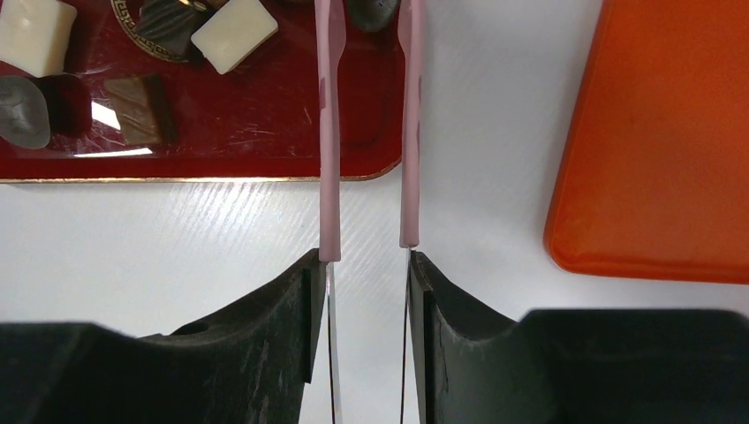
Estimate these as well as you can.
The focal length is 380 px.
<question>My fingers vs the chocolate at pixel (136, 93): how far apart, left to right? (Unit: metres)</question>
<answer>0.114 m to the left.</answer>
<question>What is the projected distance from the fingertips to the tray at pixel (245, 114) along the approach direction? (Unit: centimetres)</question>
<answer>8.9 cm.</answer>
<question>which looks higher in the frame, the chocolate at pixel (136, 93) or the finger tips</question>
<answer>The chocolate at pixel (136, 93).</answer>
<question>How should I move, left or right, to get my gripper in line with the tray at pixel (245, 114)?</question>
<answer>Left.</answer>
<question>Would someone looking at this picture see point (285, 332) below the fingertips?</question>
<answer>Yes.</answer>
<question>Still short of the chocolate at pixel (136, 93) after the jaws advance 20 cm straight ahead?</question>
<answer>No.</answer>
